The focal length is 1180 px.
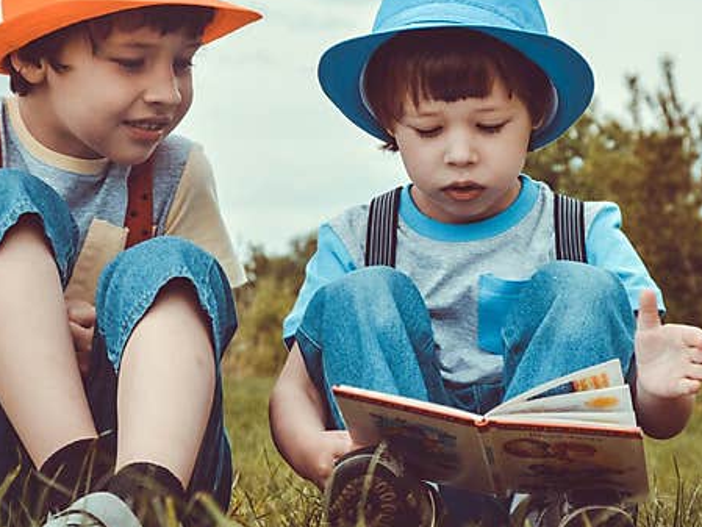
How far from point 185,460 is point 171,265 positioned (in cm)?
35

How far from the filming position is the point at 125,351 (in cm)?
207

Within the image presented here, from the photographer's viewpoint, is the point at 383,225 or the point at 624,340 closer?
the point at 624,340

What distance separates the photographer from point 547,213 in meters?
2.58

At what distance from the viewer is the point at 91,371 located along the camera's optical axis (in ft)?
7.69

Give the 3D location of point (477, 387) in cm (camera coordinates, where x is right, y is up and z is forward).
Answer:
(26, -25, 242)

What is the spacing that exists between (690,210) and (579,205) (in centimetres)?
983

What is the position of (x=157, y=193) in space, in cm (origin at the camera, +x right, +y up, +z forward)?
(-42, 15, 259)

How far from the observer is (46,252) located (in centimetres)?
214

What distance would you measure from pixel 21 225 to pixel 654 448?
438cm

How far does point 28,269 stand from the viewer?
6.90 feet

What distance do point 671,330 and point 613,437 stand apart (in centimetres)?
44

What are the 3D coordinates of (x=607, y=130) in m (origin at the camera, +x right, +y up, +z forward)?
(3.31, 1.71, 15.15)

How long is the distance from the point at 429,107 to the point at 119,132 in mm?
630

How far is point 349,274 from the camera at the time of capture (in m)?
2.29

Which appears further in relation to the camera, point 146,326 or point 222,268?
point 222,268

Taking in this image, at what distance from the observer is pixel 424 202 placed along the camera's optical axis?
8.51 ft

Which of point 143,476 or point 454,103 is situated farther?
point 454,103

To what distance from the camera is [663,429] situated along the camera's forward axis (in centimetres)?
224

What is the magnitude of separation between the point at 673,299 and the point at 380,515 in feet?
34.9

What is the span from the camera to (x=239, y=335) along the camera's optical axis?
11371mm
